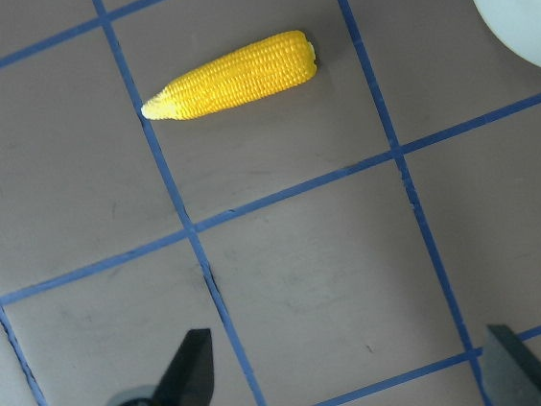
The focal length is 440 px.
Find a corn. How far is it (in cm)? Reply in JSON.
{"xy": [273, 64], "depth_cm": 41.8}
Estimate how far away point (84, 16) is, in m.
0.463
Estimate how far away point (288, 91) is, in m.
0.465
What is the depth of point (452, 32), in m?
0.453
